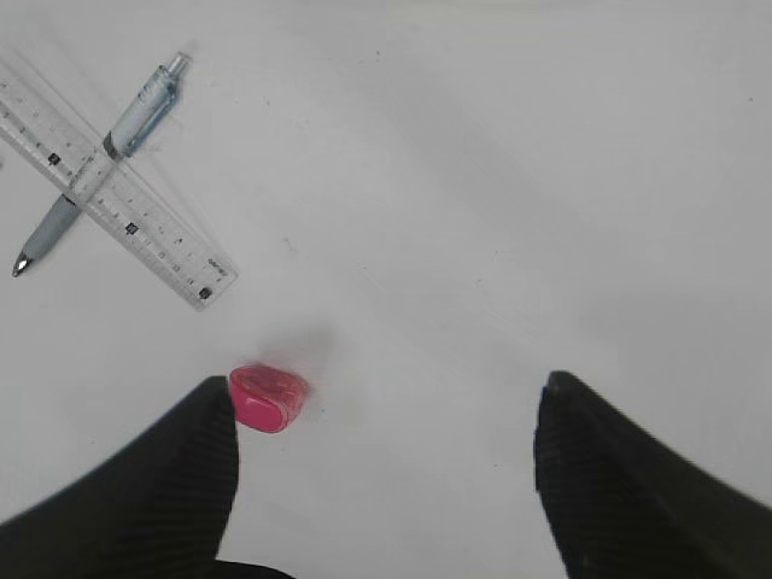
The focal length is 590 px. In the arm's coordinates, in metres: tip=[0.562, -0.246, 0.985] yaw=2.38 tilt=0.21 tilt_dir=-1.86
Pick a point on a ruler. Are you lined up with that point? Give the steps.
Ruler: pixel (79, 168)
Spot straight below the gripper: (410, 227)
Gap right in the image: about -0.170 m
Gap up in the image: about 0.029 m
Image right, in the arm's axes = (cos(yaw), sin(yaw)) = (cos(2.38), sin(2.38)) = (-0.724, 0.690)
Image up, in the arm's axes = (-sin(yaw), cos(yaw)) = (-0.690, -0.724)
Move = gap right * image right + gap up * image up = -0.170 * (-0.724, 0.690) + 0.029 * (-0.690, -0.724) = (0.103, -0.138) m
Target = tip + move = (0.562, -0.246) + (0.103, -0.138) = (0.665, -0.384) m
Length of the move = sqrt(0.103^2 + (-0.138)^2) = 0.172 m
Lined up (within 0.02 m)? 0.172 >= 0.02, so no
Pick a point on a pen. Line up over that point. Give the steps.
Pen: pixel (157, 97)
Spot straight below the gripper: (410, 227)
Gap right in the image: about -0.128 m
Gap up in the image: about 0.065 m
Image right, in the arm's axes = (cos(yaw), sin(yaw)) = (cos(2.38), sin(2.38)) = (-0.724, 0.690)
Image up, in the arm's axes = (-sin(yaw), cos(yaw)) = (-0.690, -0.724)
Move = gap right * image right + gap up * image up = -0.128 * (-0.724, 0.690) + 0.065 * (-0.690, -0.724) = (0.048, -0.135) m
Target = tip + move = (0.562, -0.246) + (0.048, -0.135) = (0.610, -0.381) m
Length of the move = sqrt(0.048^2 + (-0.135)^2) = 0.143 m
Lined up before the move (within 0.02 m)? 0.143 >= 0.02, so no
